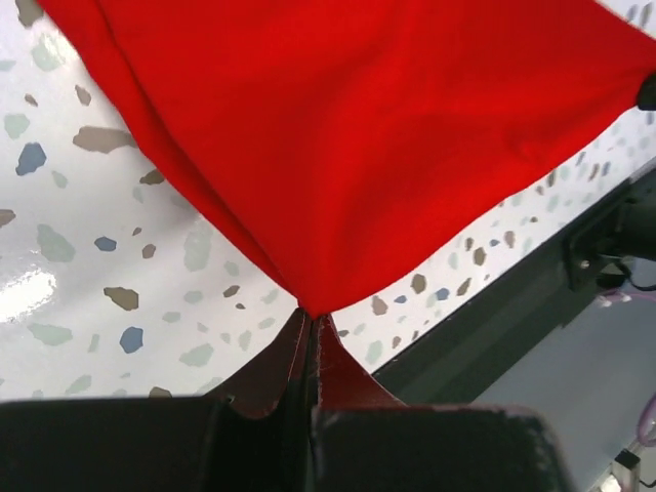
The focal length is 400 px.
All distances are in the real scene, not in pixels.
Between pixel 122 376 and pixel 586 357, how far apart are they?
535 mm

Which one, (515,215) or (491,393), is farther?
(491,393)

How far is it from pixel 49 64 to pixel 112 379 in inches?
6.37

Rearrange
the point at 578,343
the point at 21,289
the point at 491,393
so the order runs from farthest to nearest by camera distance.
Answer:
the point at 578,343 > the point at 491,393 > the point at 21,289

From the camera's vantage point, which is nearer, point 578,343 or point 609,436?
point 578,343

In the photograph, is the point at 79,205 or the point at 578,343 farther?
the point at 578,343

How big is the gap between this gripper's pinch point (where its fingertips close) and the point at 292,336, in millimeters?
38

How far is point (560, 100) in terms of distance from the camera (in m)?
0.22

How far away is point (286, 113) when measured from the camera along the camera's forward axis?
212mm

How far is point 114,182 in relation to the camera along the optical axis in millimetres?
196

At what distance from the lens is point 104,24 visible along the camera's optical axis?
0.17 metres

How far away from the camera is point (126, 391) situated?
0.23m

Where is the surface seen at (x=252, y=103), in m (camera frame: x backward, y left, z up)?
(-0.206, 0.042, 0.076)

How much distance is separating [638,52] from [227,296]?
0.26 meters

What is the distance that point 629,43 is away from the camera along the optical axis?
20.6 cm

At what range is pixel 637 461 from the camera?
66.8 centimetres

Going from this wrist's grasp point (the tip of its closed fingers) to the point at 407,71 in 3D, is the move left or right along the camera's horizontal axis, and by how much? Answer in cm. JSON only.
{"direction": "right", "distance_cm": 5.1}

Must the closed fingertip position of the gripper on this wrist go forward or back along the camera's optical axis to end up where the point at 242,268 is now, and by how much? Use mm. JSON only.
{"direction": "forward", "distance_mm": 95}

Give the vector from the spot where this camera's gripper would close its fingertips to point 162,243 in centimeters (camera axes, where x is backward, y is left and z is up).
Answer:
(-6.8, 8.5, 2.8)

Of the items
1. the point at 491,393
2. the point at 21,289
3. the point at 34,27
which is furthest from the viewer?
the point at 491,393

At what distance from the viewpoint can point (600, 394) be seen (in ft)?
1.85

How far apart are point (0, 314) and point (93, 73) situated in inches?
4.77

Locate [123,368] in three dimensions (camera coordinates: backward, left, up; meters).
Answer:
(-0.223, 0.119, -0.067)

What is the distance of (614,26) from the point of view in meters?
0.21

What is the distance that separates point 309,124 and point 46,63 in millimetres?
120

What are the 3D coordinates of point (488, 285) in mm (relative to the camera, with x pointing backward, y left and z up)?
(-373, -144, -34)

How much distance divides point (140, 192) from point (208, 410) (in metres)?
0.20
